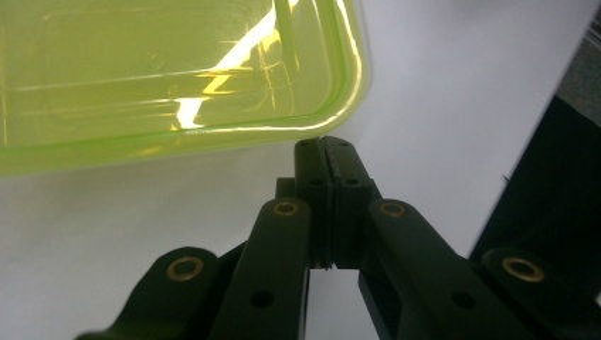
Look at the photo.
> how far away is the spot at [23, 67] from the camera in this shot
Answer in centimetres.
13.1 cm
> How far is the spot at [394, 148] from me, looking through this camera, in centimetres?
15.3 cm
> Depth reading at the spot at [196, 152], in centimetres?
13.7 cm
> Does the spot at [189, 60] fall at a range of less than 8 cm from the camera? True or false?
false
> Tell me the distance from the viewpoint to the spot at [124, 224]. Answer in centimetres.
12.8 cm
> What's the depth of the spot at [26, 99] in this frame, in centimetres?
12.9 cm
